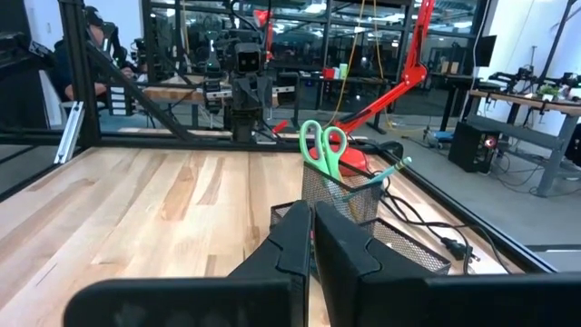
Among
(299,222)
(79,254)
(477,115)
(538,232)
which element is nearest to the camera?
(299,222)

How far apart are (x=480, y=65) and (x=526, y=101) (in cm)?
101.1

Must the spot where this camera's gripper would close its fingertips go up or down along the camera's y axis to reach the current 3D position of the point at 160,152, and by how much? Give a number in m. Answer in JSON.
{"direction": "up", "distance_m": 0.040}

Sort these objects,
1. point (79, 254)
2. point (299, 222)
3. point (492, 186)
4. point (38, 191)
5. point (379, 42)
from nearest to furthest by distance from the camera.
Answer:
point (299, 222), point (79, 254), point (38, 191), point (492, 186), point (379, 42)

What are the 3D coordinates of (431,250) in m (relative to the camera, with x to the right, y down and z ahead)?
(0.182, 0.114, 0.377)

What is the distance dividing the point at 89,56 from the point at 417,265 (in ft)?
2.572

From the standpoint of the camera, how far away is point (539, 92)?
2958 mm

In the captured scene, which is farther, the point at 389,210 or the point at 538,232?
the point at 538,232

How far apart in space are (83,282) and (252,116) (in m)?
0.501

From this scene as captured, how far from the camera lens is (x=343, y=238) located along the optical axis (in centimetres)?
7.6

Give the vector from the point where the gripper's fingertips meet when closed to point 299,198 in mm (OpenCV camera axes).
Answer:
(6, 47, 413)

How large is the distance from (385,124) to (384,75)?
940 millimetres

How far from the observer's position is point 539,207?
99.91 inches

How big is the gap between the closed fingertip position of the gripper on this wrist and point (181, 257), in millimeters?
302

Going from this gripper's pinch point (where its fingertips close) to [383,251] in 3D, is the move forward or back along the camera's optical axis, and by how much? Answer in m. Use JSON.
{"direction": "back", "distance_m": 0.040}

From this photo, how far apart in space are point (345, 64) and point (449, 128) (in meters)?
1.861

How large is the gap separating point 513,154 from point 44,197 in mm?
3855

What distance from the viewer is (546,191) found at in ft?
9.025

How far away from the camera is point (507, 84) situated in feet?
10.686

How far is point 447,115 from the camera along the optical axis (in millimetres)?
4182

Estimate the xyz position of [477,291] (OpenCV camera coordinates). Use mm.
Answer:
(23, 16, 36)

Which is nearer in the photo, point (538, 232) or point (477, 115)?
point (538, 232)

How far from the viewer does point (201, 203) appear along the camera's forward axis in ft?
1.585

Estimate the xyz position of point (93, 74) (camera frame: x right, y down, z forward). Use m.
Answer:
(-0.441, -0.194, 0.655)

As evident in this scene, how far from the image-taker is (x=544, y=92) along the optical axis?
2933 millimetres

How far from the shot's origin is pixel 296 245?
0.070 meters

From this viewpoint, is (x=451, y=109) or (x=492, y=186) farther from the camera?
(x=451, y=109)
